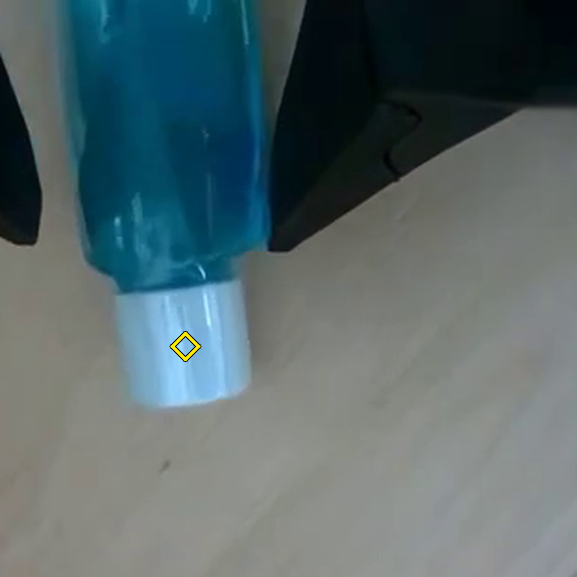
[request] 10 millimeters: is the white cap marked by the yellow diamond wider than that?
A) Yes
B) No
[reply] A)
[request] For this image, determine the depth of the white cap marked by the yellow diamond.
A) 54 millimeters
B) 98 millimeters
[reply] B)
